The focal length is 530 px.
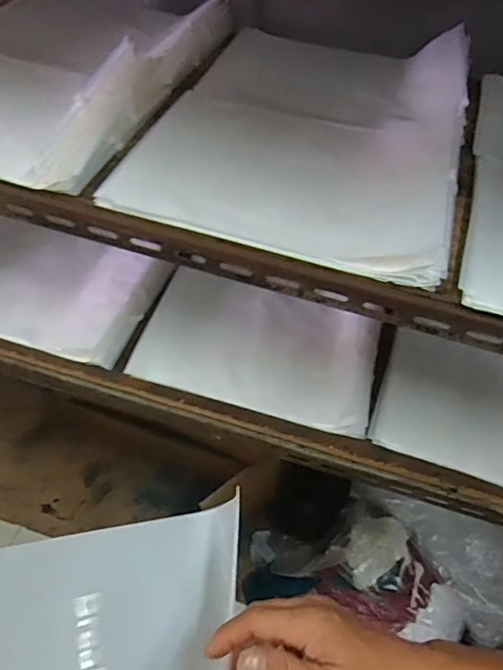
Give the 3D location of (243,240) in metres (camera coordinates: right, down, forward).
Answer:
(-0.008, -0.096, 0.538)

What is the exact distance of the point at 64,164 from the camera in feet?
1.789

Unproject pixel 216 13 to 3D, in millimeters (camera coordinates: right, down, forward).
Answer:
(-54, -498, 821)

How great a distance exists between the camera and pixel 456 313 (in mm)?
503

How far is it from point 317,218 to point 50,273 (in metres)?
0.557

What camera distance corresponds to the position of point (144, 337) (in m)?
0.837

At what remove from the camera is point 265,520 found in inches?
55.08

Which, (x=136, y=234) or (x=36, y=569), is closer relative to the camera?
(x=36, y=569)

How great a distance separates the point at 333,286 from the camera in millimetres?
525

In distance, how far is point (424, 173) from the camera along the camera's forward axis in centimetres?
55.9

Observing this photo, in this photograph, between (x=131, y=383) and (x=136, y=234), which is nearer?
(x=136, y=234)

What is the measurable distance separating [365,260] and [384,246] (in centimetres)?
2.4

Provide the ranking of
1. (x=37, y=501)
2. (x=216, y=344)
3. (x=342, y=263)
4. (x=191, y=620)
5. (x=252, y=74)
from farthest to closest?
(x=37, y=501) → (x=216, y=344) → (x=252, y=74) → (x=342, y=263) → (x=191, y=620)

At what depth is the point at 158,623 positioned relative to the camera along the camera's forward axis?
0.420 meters

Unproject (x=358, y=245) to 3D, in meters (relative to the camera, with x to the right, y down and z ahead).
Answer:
(0.105, -0.088, 0.522)

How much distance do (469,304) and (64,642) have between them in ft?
1.441

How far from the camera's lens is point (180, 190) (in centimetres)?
56.9

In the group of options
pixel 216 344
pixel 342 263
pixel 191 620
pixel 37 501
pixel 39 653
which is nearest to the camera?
pixel 39 653

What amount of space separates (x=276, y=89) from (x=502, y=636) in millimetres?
1164

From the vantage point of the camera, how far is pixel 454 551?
1.172m

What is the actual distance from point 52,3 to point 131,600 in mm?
1082

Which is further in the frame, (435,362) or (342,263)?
(435,362)

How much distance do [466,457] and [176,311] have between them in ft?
1.606
